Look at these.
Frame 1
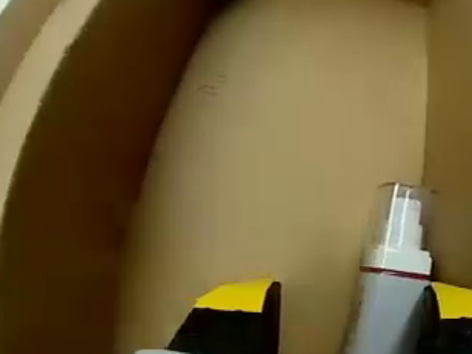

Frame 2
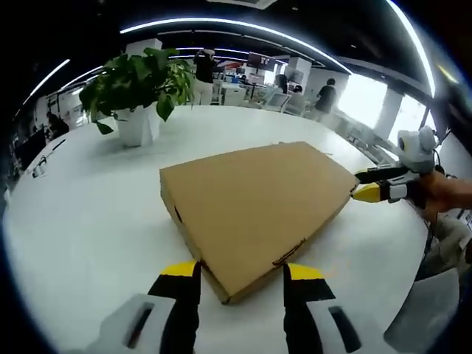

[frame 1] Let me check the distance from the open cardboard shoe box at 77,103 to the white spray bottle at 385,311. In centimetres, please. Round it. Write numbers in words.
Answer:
fourteen centimetres
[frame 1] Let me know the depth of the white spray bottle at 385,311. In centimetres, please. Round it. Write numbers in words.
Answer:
eleven centimetres
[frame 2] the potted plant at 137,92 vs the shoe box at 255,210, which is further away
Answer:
the potted plant
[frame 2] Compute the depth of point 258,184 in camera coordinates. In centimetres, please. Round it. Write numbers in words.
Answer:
sixteen centimetres
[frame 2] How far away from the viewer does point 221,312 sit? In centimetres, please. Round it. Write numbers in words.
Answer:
fourteen centimetres
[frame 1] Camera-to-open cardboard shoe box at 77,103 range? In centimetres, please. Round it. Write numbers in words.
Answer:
eleven centimetres
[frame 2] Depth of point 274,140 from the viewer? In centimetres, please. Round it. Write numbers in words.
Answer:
fifty-three centimetres
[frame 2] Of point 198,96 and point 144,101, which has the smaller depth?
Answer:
point 144,101
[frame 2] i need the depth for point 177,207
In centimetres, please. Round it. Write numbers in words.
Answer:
twelve centimetres
